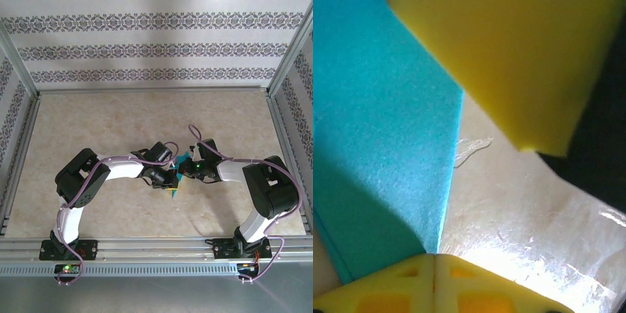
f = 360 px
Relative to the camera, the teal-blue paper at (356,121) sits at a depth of 6 centimeters.
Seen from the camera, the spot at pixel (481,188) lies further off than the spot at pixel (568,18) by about 7 centimeters.
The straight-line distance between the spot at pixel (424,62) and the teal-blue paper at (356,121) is 2 centimeters.
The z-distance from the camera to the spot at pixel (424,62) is 7 centimeters.
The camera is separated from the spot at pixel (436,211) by 9 centimeters.
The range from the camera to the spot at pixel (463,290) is 7 centimeters.
